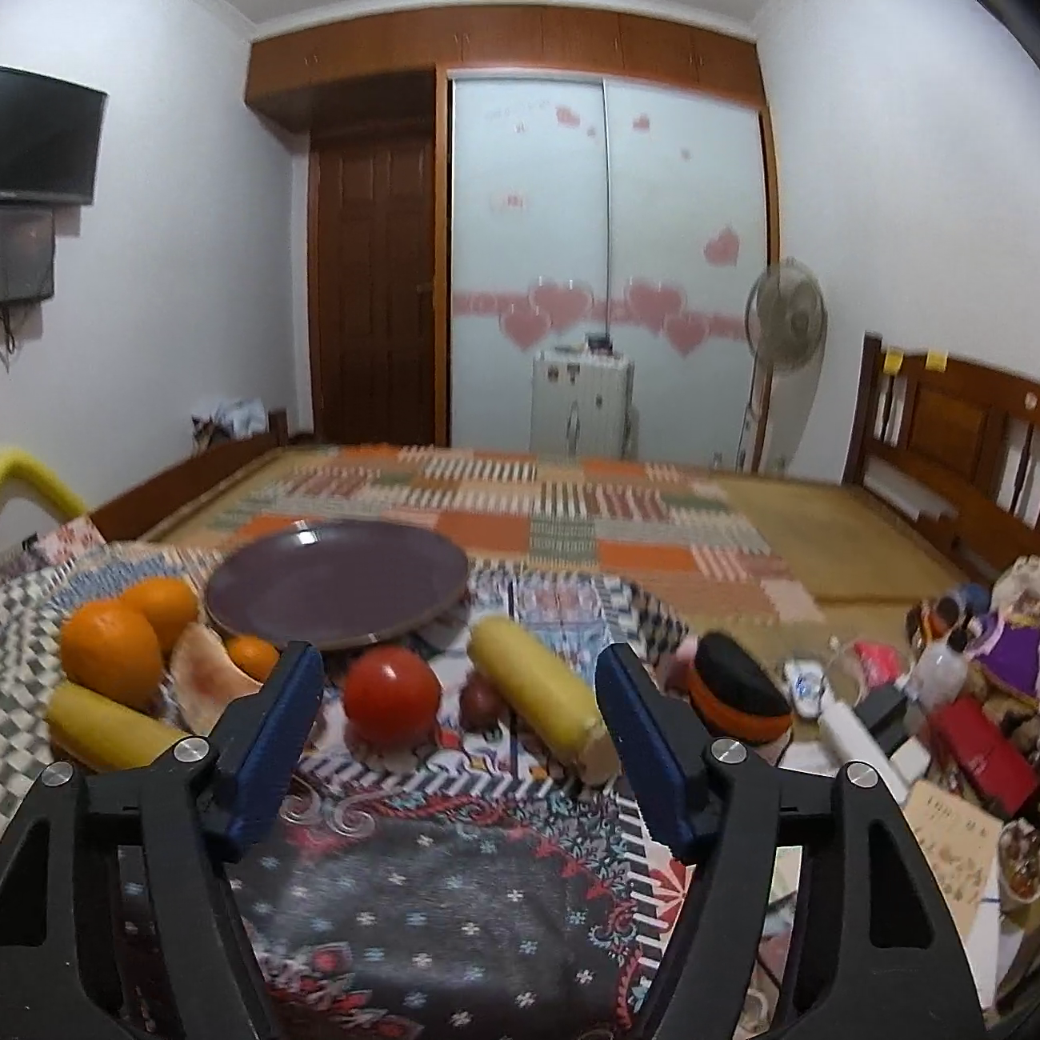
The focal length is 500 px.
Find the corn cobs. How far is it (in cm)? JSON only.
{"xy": [539, 694], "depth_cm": 22.3}
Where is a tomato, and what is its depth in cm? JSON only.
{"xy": [390, 694], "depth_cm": 21.3}
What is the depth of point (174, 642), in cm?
26.9
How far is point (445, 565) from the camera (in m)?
0.362
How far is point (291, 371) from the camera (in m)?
2.767
